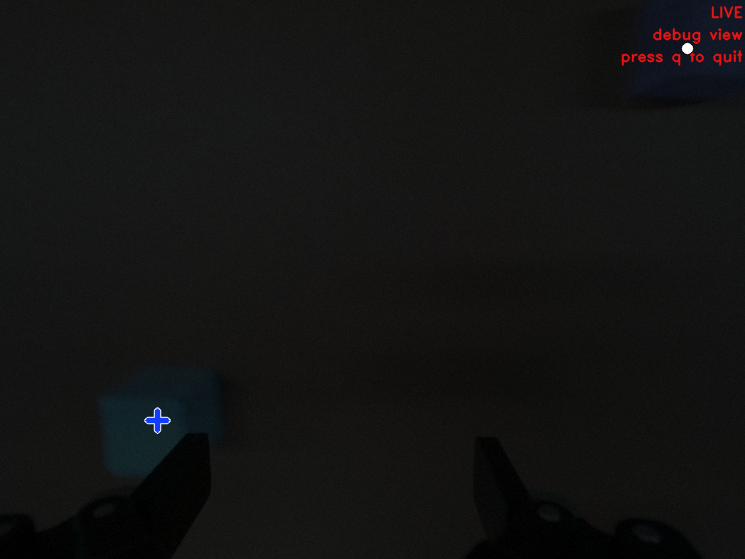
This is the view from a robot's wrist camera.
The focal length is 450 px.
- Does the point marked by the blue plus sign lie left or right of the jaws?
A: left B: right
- A
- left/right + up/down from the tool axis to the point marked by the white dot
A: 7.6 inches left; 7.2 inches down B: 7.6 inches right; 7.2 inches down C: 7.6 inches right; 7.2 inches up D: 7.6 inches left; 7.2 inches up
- C
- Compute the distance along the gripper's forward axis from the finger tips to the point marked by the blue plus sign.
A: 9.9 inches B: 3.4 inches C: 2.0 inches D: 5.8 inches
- D
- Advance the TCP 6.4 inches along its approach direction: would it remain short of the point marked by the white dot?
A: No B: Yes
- A
